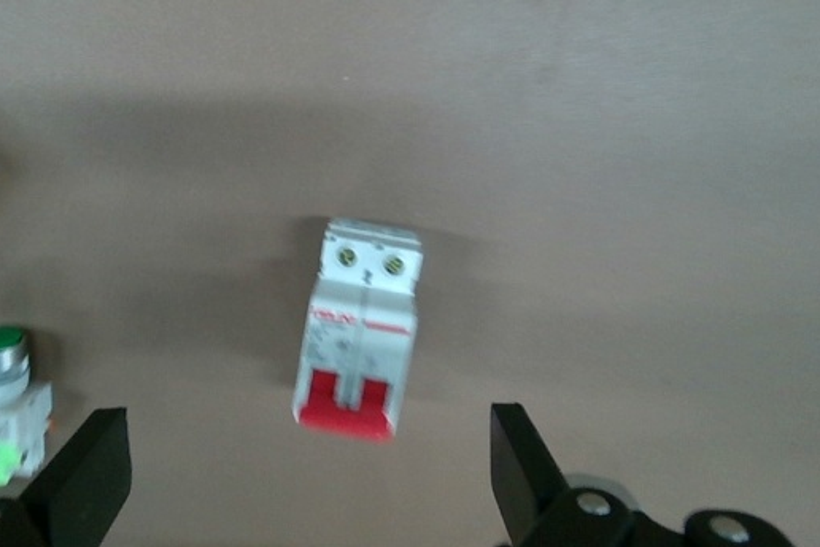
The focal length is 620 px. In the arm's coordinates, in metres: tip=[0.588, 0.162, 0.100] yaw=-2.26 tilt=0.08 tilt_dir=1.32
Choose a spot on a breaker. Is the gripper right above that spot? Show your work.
Breaker: at (361, 328)
Where the gripper would land: (327, 344)
Offset right in the image ≈ 0.012 m
Offset up in the image ≈ 0.006 m
Image right, in the arm's axes = (cos(yaw), sin(yaw)) = (cos(-2.26), sin(-2.26)) = (-0.636, -0.772)
Image up, in the arm's axes = (-sin(yaw), cos(yaw)) = (0.772, -0.636)
Move = offset right × image right + offset up × image up = 0.012 × (-0.636, -0.772) + 0.006 × (0.772, -0.636) = (-0.003, -0.013) m
New position = tip + move = (0.588, 0.162) + (-0.003, -0.013) = (0.585, 0.149) m
Distance to move = √((-0.003)² + (-0.013)²) = 0.013 m
Lined up (within 0.02 m)? 0.013 < 0.02, so yes
